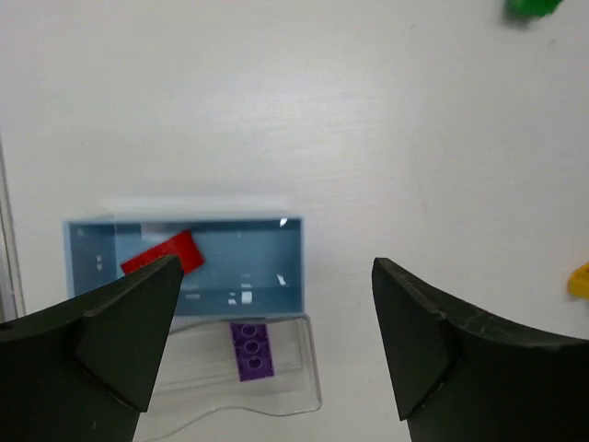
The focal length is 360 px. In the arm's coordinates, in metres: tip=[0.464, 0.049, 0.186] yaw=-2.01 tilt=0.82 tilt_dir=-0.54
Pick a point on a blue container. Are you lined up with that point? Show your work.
Blue container: at (248, 253)
Spot straight below the gripper: (261, 229)
Offset right in the image ≈ -0.012 m
Offset up in the image ≈ -0.022 m
Image right, in the arm's axes = (cos(yaw), sin(yaw)) = (cos(-2.01), sin(-2.01)) = (-0.425, -0.905)
Image up, in the arm's axes = (-sin(yaw), cos(yaw)) = (0.905, -0.425)
Move = offset right × image right + offset up × image up = -0.012 × (-0.425, -0.905) + (-0.022) × (0.905, -0.425) = (-0.015, 0.020) m
New position = tip + move = (0.464, 0.049) + (-0.015, 0.020) = (0.449, 0.069) m
Distance to move = √((-0.015)² + 0.020²) = 0.025 m
Lined up (within 0.02 m)? 0.025 ≥ 0.02, so no
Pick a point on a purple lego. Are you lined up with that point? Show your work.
Purple lego: at (251, 349)
Spot straight below the gripper: (261, 229)
Offset right in the image ≈ -0.010 m
Offset up in the image ≈ -0.103 m
Image right, in the arm's axes = (cos(yaw), sin(yaw)) = (cos(-2.01), sin(-2.01)) = (-0.425, -0.905)
Image up, in the arm's axes = (-sin(yaw), cos(yaw)) = (0.905, -0.425)
Move = offset right × image right + offset up × image up = -0.010 × (-0.425, -0.905) + (-0.103) × (0.905, -0.425) = (-0.089, 0.053) m
New position = tip + move = (0.464, 0.049) + (-0.089, 0.053) = (0.375, 0.102) m
Distance to move = √((-0.089)² + 0.053²) = 0.104 m
Lined up (within 0.02 m)? 0.104 ≥ 0.02, so no
